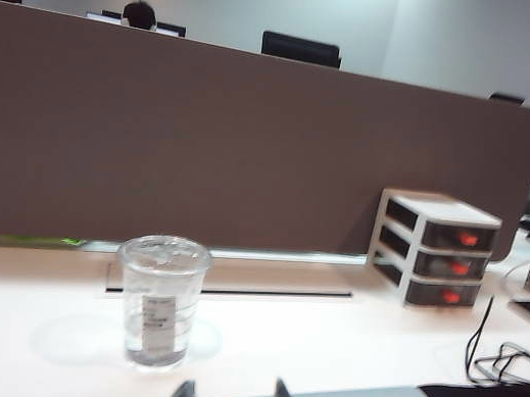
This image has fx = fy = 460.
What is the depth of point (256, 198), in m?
0.768
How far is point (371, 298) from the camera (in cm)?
74.2
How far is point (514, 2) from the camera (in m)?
3.188
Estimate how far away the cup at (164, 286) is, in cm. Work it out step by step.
Real size ≈ 13.5 cm
Edge pixels: (164, 236), (164, 366)
Apparent size = 366 − 236 = 130 px
Distance from the camera = focal length × real size / apparent size = 460 × 13.5 / 130 = 47.8 cm
